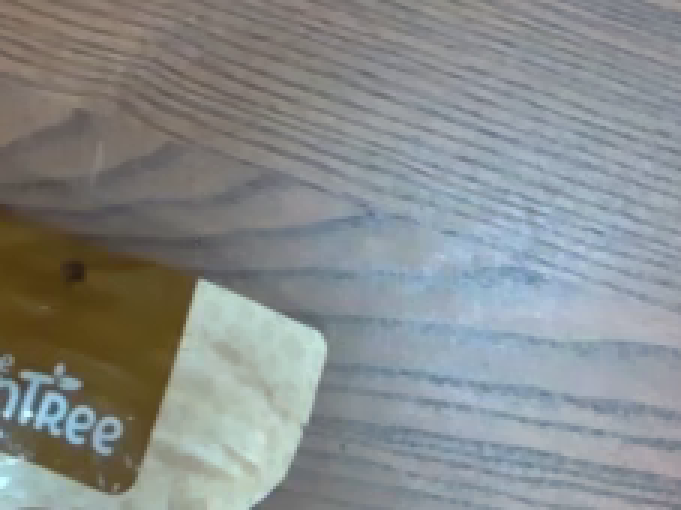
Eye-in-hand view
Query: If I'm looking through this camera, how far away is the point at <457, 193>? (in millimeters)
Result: approx. 305 mm
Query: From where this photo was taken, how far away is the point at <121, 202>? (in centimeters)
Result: approx. 29.6 cm
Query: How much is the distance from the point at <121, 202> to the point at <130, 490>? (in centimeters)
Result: approx. 9.0 cm
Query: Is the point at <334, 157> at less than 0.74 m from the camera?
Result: yes
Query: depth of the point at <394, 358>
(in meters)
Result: approx. 0.301 m
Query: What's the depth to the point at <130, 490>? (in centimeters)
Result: approx. 25.0 cm
